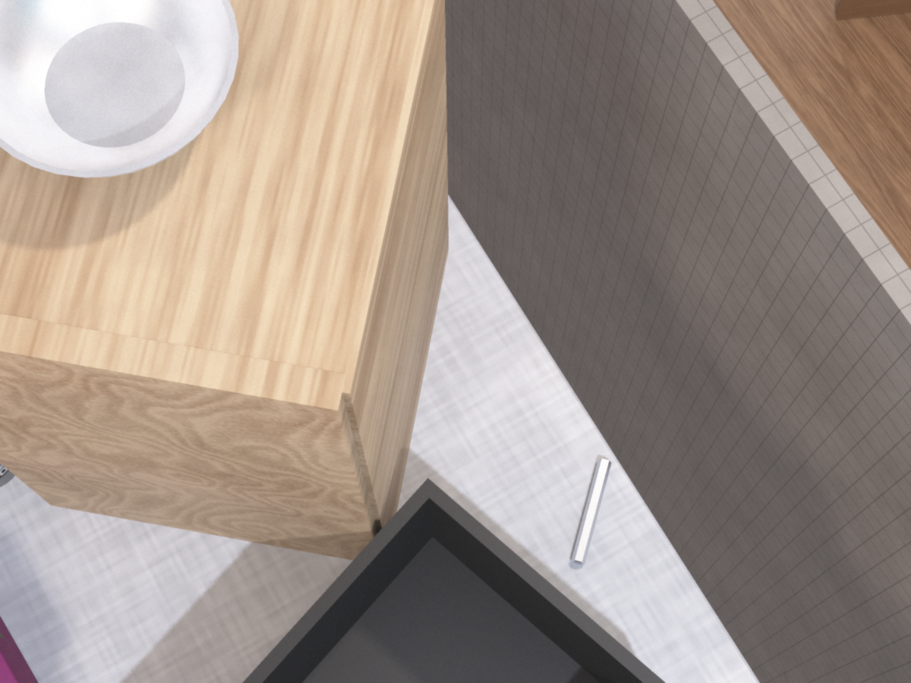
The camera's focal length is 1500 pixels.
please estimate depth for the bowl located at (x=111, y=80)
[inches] About 26.9 in
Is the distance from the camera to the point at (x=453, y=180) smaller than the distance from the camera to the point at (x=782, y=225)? No
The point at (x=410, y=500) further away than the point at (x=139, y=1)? Yes
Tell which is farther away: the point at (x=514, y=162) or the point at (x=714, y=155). The point at (x=514, y=162)
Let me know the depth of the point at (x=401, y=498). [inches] About 39.4 in
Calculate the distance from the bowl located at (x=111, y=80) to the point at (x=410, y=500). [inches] About 12.4 in
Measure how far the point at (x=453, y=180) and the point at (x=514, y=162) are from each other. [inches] About 11.7 in
